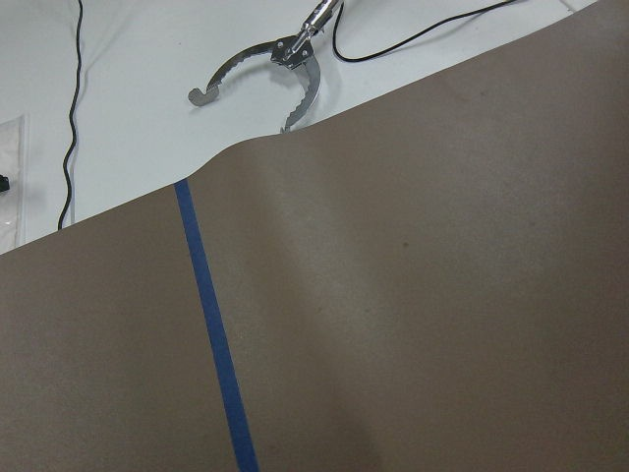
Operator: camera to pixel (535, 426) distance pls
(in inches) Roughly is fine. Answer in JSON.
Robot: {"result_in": 8}
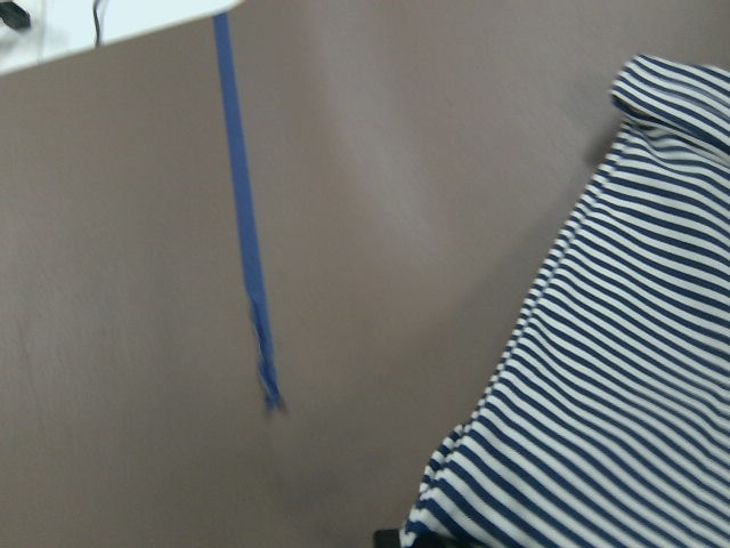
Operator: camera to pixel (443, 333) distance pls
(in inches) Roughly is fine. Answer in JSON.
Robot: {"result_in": 10}
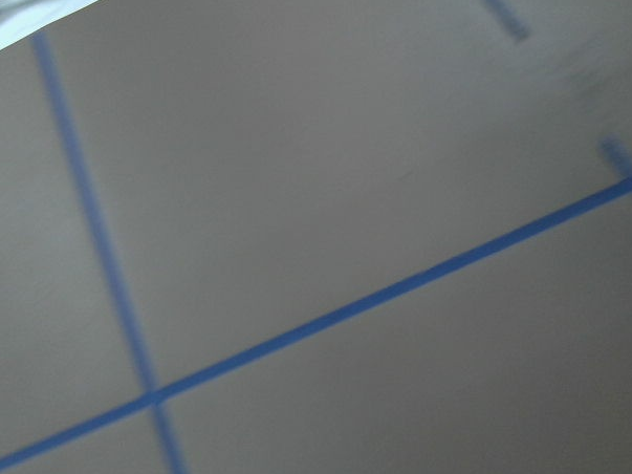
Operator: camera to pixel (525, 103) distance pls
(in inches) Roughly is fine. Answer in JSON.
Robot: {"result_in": 15}
